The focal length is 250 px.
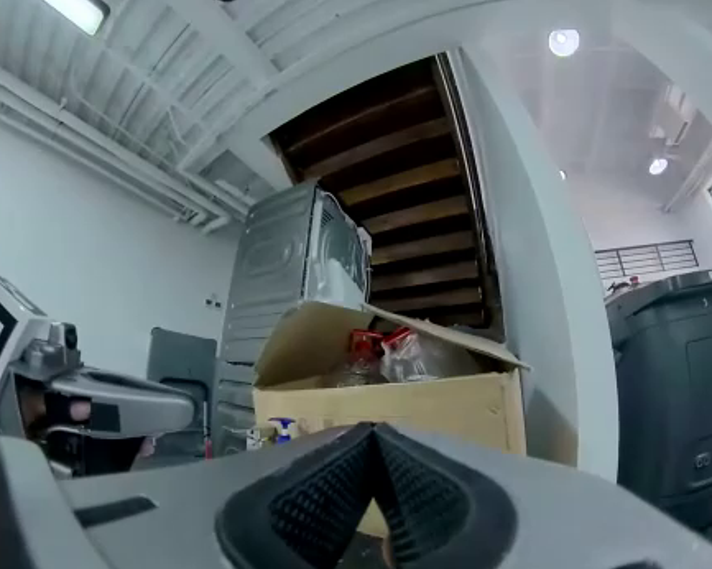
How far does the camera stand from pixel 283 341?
0.554 metres

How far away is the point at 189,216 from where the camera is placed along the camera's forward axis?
2275 millimetres

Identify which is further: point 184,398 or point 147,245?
point 147,245

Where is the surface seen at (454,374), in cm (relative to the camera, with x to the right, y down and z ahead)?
(25.2, 22.9, 58.0)

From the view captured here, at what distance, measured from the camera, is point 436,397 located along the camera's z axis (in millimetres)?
303

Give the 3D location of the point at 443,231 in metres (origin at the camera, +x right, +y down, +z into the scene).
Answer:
(0.683, -0.430, 1.875)

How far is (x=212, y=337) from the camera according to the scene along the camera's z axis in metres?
2.391

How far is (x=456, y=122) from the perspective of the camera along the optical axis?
131.9 centimetres

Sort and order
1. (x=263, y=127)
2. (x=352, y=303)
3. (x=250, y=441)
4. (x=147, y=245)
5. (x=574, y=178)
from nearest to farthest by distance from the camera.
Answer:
(x=250, y=441)
(x=352, y=303)
(x=263, y=127)
(x=147, y=245)
(x=574, y=178)

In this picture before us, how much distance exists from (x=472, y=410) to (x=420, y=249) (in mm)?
1774

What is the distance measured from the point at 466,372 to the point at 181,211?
2820 mm

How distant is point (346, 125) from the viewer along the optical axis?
5.094 feet

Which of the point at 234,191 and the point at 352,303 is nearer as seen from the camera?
the point at 352,303

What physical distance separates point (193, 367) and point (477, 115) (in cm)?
290.5

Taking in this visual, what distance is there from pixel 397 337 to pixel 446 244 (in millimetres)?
1419

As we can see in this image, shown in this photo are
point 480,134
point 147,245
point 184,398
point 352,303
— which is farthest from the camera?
point 147,245

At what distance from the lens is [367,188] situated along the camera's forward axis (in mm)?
1820

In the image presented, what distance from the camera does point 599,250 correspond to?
4.623 meters

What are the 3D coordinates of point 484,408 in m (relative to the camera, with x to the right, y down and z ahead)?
(0.164, 0.158, 0.270)

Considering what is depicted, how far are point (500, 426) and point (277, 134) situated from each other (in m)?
2.161

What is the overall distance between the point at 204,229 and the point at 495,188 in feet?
8.910

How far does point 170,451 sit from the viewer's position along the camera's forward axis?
1.535 metres

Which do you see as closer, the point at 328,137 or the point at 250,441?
the point at 250,441
